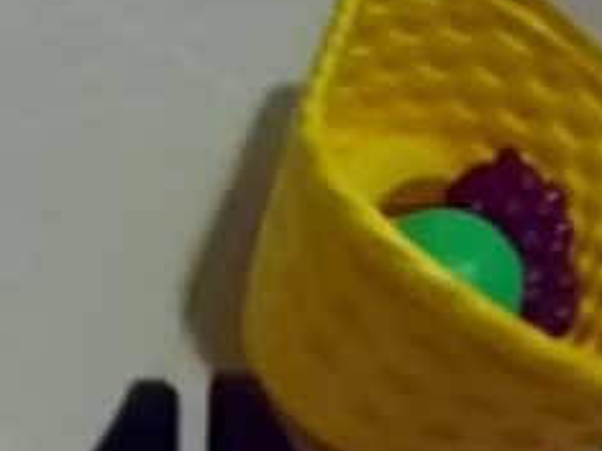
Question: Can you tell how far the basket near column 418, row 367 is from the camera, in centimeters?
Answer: 30.0 cm.

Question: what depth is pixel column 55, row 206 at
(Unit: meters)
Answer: 0.366 m.

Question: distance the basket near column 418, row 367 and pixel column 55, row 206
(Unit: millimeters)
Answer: 152 mm.

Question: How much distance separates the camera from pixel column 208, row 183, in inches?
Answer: 16.4 in.

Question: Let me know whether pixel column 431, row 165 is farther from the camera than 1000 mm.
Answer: No.

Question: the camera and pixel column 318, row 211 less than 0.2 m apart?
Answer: No.

